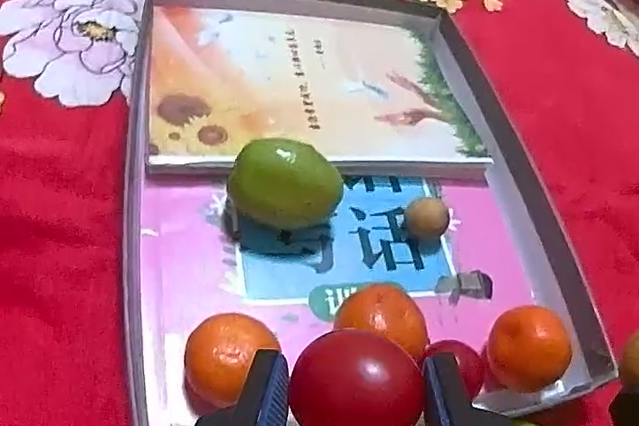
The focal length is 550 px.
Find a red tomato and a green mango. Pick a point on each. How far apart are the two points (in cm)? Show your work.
Red tomato: at (353, 389), depth ~ 11.1 cm
Green mango: at (280, 182), depth ~ 24.2 cm
Gap across the image ~ 6.4 cm
Depth gap = 24.2 - 11.1 = 13.1 cm
Total distance = sqrt(gap across the image**2 + depth gap**2) = sqrt(6.4**2 + 13.1**2) = 14.6 cm
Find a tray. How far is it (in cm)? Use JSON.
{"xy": [182, 265], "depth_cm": 24.2}
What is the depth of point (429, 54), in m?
0.389
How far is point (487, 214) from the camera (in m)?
0.324
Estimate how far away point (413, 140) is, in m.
0.322
